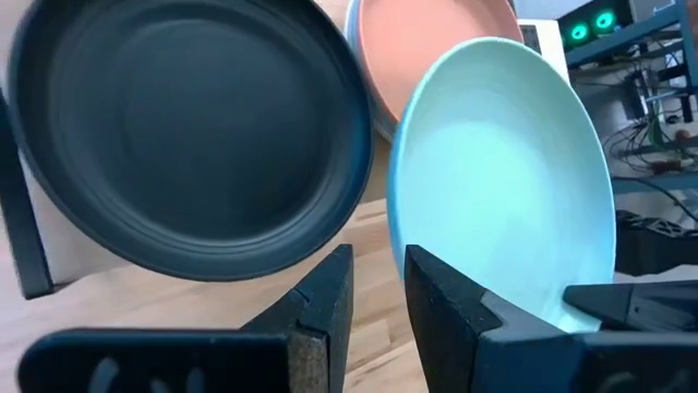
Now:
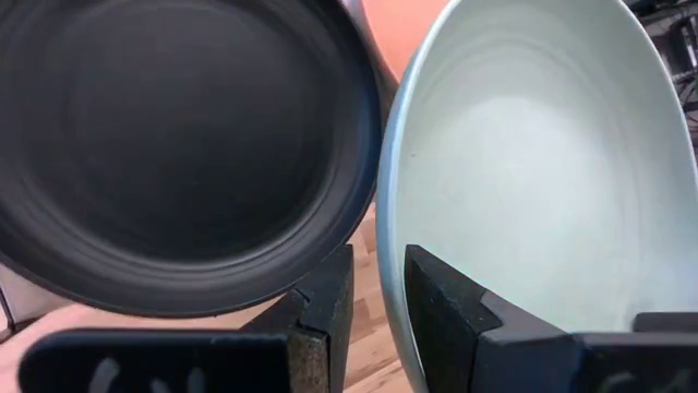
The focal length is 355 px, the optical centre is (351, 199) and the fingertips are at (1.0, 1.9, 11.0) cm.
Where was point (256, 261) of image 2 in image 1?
[265, 242]
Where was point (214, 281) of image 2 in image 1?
[230, 255]
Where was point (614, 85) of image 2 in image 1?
[554, 119]
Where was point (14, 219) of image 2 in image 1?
[80, 192]
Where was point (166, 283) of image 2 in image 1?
[191, 254]
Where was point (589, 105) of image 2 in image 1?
[536, 132]
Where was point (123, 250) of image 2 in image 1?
[159, 225]
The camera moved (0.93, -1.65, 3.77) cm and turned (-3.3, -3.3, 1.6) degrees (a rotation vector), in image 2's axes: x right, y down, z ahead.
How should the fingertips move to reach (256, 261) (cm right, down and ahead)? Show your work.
Same point in image 1: (265, 242)
Lens distortion: small
Corrected for the turn = (265, 242) rotated by (3.3, 3.3, -1.6) degrees = (288, 223)
Shift in y = 223 - 261 = -38 px
Pixels from centre = 223 - 199 = 24 px
Depth = (focal length * move down - pixels from centre * move ahead) / shift = (355 * (-1.65) - 24 * 3.77) / (-38) = (-585.75 - 90.48) / (-38) = -676.23 / (-38) = 17.8 cm
Right of the camera = (x - centre x) * depth / focal length = (256 - 351) * 17.8 / 355 = -4.8 cm
Down from the camera = (y - centre y) * depth / focal length = (261 - 199) * 17.8 / 355 = 3.1 cm
Offset = (right, down, depth) - fingertips = (-4.8, 3.1, 17.8) - (1.0, 1.9, 11.0) = (-5.8, 1.2, 6.8) cm
If I closed now, would that point be between the fingertips? no
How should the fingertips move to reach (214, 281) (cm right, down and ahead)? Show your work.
Same point in image 1: (230, 255)
Lens distortion: small
Corrected for the turn = (230, 255) rotated by (3.3, 3.3, -1.6) degrees = (255, 236)
Shift in y = 236 - 281 = -45 px
Pixels from centre = 236 - 199 = 37 px
Depth = (focal length * move down - pixels from centre * move ahead) / shift = (355 * (-1.65) - 37 * 3.77) / (-45) = (-585.75 - 139.49) / (-45) = -725.24 / (-45) = 16.1 cm
Right of the camera = (x - centre x) * depth / focal length = (214 - 351) * 16.1 / 355 = -6.2 cm
Down from the camera = (y - centre y) * depth / focal length = (281 - 199) * 16.1 / 355 = 3.7 cm
Offset = (right, down, depth) - fingertips = (-6.2, 3.7, 16.1) - (1.0, 1.9, 11.0) = (-7.2, 1.8, 5.1) cm
If I closed now, would that point be between the fingertips? no
